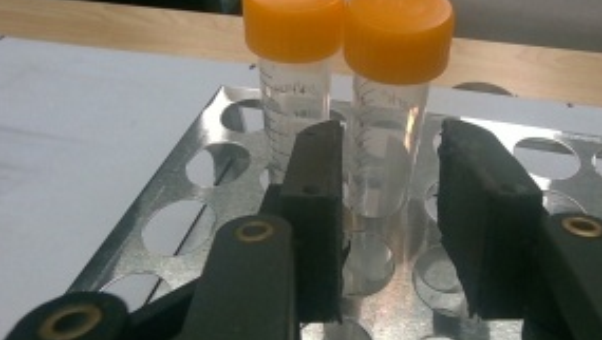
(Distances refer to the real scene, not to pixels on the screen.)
<question>How far is the point at x=548, y=250 to the point at x=330, y=153?</question>
<answer>roughly 1.7 inches</answer>
<question>Looking at this photo, would you say the point at x=330, y=153 is nearer to the camera than the point at x=493, y=47?</question>
<answer>yes</answer>
<question>camera distance: the point at x=64, y=229 less than the point at x=417, y=36?</question>
<answer>no</answer>
<question>I want the one farther from the camera, the point at x=43, y=271 or the point at x=573, y=262.</question>
<answer>the point at x=43, y=271</answer>
<question>Tell me the distance from the camera to the point at x=548, y=250.</question>
<answer>roughly 2.5 inches</answer>
